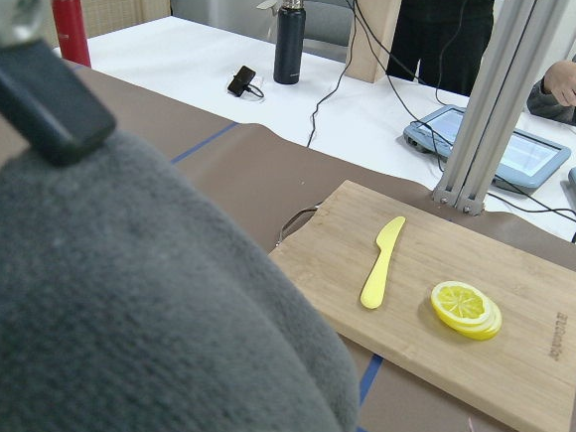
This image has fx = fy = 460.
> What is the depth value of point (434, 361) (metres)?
0.434m
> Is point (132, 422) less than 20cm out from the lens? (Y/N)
Y
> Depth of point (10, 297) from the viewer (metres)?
0.084m
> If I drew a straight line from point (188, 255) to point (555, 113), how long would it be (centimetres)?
133.3cm
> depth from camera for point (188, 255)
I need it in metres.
0.098m
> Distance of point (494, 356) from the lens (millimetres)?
445mm
